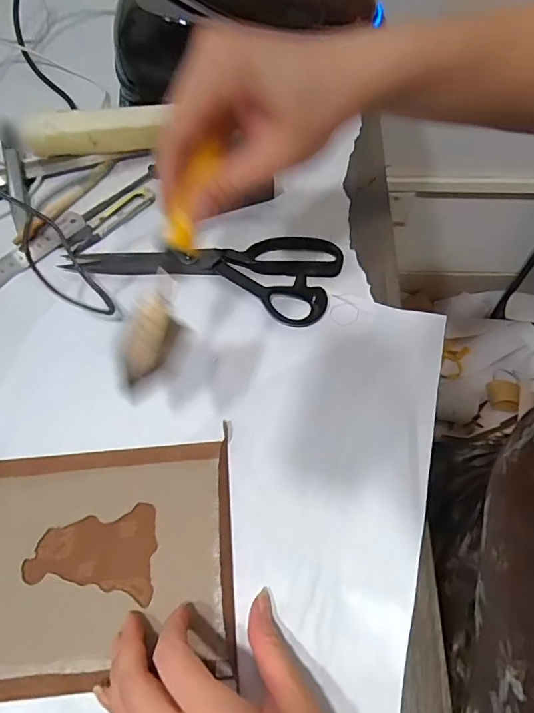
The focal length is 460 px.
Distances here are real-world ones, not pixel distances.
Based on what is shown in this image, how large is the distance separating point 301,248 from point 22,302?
0.828ft

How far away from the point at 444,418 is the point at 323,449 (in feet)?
2.913

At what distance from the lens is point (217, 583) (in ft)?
1.022

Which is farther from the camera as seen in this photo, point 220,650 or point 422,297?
point 422,297

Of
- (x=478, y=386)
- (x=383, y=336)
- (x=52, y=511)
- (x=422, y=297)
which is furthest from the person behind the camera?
(x=422, y=297)

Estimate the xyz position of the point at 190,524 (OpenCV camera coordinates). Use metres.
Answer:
(-0.055, 0.120, 0.330)

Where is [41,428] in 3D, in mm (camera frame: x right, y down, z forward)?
(-173, 55, 353)

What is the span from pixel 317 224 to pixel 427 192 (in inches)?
26.17

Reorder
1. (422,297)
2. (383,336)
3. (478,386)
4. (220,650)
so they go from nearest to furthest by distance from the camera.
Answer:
(220,650) < (383,336) < (478,386) < (422,297)

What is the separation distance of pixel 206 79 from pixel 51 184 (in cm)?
32.0

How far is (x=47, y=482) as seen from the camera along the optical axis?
0.339 meters

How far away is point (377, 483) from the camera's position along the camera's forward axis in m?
0.340

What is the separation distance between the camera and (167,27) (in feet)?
1.558

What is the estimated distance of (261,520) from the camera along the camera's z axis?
0.330 meters

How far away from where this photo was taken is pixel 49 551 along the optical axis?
0.319 metres

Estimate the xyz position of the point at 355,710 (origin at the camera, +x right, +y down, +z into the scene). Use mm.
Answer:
(53, 213, 278)

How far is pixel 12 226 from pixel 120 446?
257 millimetres

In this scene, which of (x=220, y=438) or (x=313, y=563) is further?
(x=220, y=438)

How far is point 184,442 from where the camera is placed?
35.4 centimetres

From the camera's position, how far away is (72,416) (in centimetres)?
35.7

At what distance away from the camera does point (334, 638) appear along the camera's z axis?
29.6cm

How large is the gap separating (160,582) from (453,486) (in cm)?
30.2
